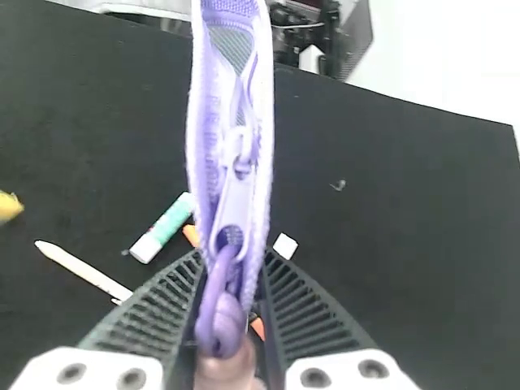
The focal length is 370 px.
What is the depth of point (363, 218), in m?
0.436
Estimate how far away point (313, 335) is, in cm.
9.0
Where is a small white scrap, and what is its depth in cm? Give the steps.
Location: (284, 245)
Endpoints: (276, 240), (294, 252)
Apparent span = √((294 − 276)² + (252 − 240)²) = 22 px
Actual span ≈ 2.4 cm
Distance = focal length × actual span ÷ apparent span = 370 × 2.4 ÷ 22 = 40.4 cm
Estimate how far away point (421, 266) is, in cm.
42.8
